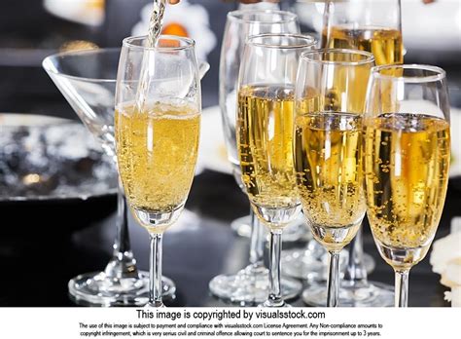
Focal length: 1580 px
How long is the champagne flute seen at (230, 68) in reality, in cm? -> About 21.0 centimetres, I think.
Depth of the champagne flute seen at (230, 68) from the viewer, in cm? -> 113.2 centimetres.
